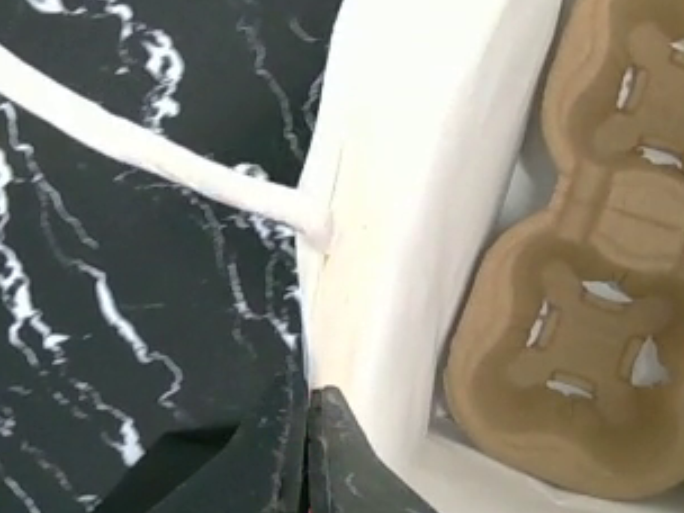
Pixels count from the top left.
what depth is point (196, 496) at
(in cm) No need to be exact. Point (196, 496) appears at a camera distance of 9 centimetres.
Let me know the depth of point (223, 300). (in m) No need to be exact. Seen from the camera, point (223, 300) lies at a depth of 0.43 metres.
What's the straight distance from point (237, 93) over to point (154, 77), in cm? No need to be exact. Going straight from point (237, 93) to point (154, 77) covers 4 centimetres.
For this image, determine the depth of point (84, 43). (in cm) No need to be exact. Seen from the camera, point (84, 43) lies at a depth of 44 centimetres.
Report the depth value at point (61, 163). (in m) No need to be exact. The range from the camera to point (61, 163) is 0.45 metres.
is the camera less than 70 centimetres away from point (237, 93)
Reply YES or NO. YES
